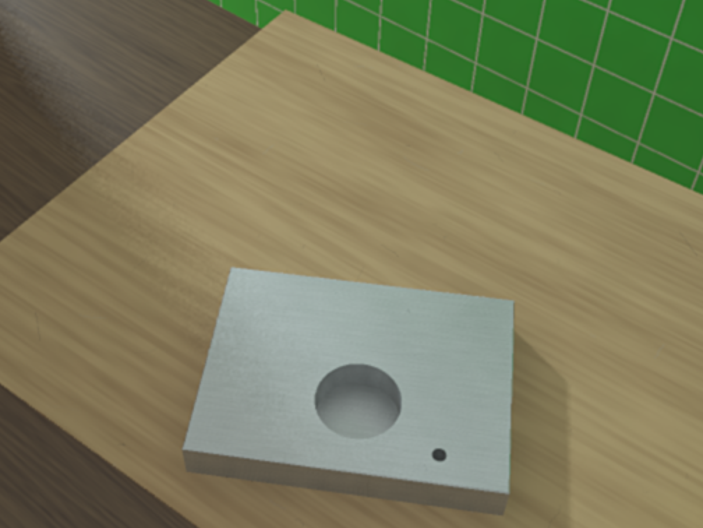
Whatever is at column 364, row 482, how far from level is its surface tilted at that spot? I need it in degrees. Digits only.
90
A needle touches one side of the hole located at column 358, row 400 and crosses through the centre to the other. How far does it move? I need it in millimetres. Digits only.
32
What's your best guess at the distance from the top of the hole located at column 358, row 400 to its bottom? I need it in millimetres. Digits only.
13
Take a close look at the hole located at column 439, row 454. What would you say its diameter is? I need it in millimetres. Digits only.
5
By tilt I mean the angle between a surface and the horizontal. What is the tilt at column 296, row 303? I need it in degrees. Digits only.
0
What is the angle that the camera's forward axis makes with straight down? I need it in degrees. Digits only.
40
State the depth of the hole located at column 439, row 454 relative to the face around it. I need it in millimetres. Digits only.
6
